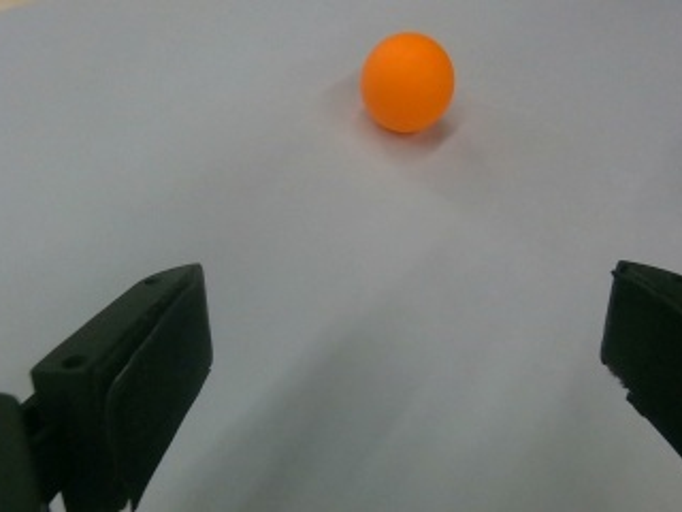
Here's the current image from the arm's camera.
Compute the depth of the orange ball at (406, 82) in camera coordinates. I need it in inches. The orange ball at (406, 82) sits about 7.1 inches away.
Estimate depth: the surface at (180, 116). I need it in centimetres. The depth is 20.3 centimetres.
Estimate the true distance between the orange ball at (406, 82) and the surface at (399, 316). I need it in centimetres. Looks like 9.3 centimetres.
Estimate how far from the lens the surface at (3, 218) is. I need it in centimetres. 16.7 centimetres from the camera.
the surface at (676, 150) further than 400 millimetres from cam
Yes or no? No.
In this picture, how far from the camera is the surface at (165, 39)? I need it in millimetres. 231 millimetres.
